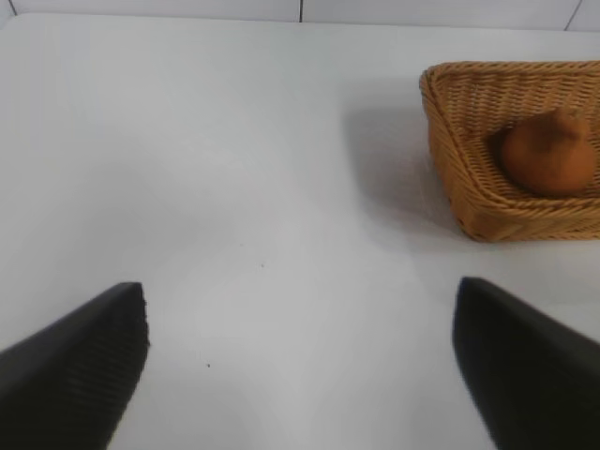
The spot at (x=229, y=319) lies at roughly 0.376 m from the camera.
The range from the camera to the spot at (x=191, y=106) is 0.538 m.
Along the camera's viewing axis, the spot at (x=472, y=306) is 0.113 m out.
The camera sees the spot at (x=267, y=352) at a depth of 0.361 m.
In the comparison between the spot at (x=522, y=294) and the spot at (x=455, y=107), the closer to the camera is the spot at (x=522, y=294).
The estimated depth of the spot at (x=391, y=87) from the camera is 0.585 m.
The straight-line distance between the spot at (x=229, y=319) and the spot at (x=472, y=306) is 0.288 m.
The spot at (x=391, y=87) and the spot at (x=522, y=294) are 0.294 m apart.
